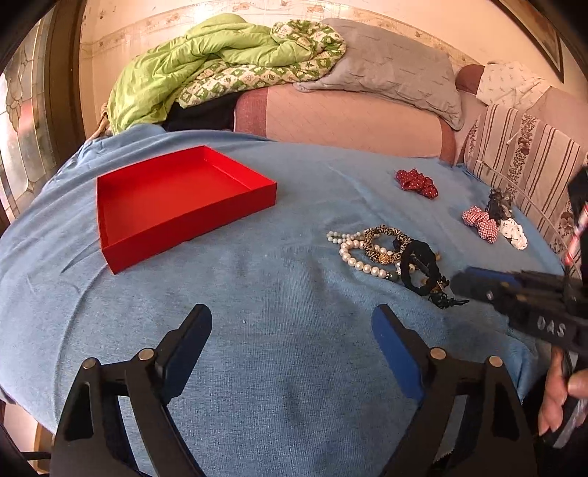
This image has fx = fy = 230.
From where the picture was taken, the spot at (137, 171) is about 34 cm away.
The range offset of the spot at (226, 82) beyond the spot at (300, 331) is 35 cm.
The spot at (415, 213) and the spot at (226, 82) sit about 62 cm from each other.
The estimated distance from the spot at (137, 171) to the spot at (245, 193) is 25 cm.
The spot at (415, 213) sits 35 cm from the camera.
The spot at (222, 346) and the spot at (300, 331) are 6 cm apart.
Looking through the camera, the spot at (245, 193) is about 27 cm away.
The distance from the camera to the spot at (311, 410) comes out to 12 cm.
